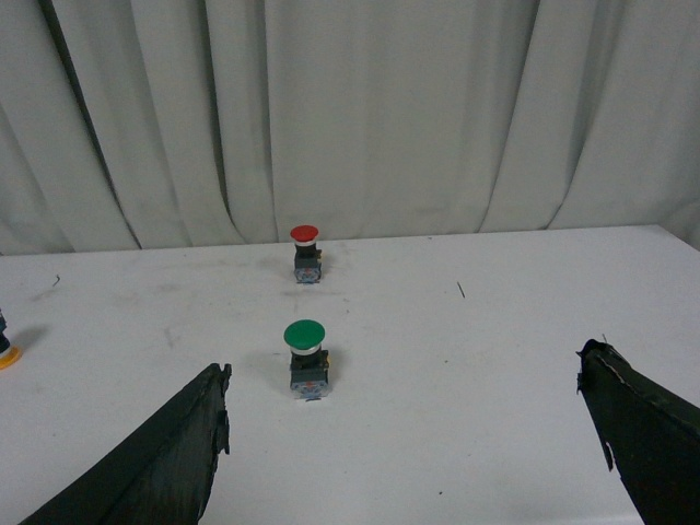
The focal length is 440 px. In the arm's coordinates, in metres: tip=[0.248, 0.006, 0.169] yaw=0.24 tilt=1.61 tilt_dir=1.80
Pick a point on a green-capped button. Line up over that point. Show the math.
Green-capped button: at (304, 334)
Going straight down, the gripper lands: below the picture
Error right in the picture ≈ -0.057 m
Error up in the picture ≈ 0.252 m
Picture right, in the arm's axes = (cos(yaw), sin(yaw)) = (cos(0.24), sin(0.24)) = (0.971, 0.238)
Picture up, in the arm's axes = (-sin(yaw), cos(yaw)) = (-0.238, 0.971)
Move = error right × picture right + error up × picture up = -0.057 × (0.971, 0.238) + 0.252 × (-0.238, 0.971) = (-0.115, 0.231) m
New position = tip + move = (0.248, 0.006) + (-0.115, 0.231) = (0.133, 0.237) m
Distance to move = √((-0.115)² + 0.231²) = 0.258 m
Lined up to begin with (within 0.02 m)? 0.258 ≥ 0.02, so no
